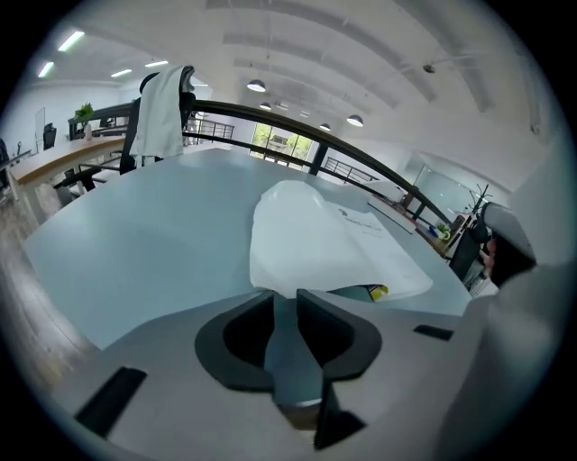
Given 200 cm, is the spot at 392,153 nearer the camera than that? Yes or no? No.
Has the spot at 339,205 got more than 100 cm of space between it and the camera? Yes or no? No.
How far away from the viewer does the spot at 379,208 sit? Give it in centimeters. 60.3 cm.
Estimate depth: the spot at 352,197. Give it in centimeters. 61.9 cm.
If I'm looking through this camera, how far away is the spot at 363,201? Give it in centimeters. 64.9 cm.
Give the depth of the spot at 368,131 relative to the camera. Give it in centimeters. 418.5 cm.
